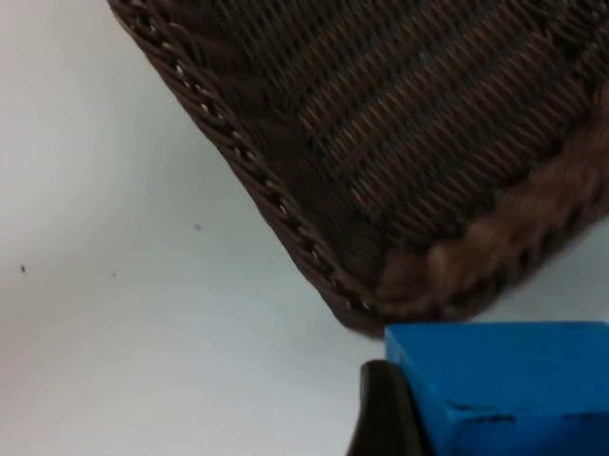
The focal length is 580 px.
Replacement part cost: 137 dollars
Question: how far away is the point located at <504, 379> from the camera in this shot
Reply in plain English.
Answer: The distance between the camera and the point located at <504, 379> comes out to 9.4 centimeters.

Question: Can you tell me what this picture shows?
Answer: A dark brown woven basket or tray sits on a pale surface, with a bright blue, blocky object and a dark part beside it in the lower right corner.

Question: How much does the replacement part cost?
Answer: The replacement part costs 137 dollars.

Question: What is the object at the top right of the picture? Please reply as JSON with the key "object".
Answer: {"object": "dark brown woven basket or tray"}

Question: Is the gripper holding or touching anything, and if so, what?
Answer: Nothing that can clearly be seen

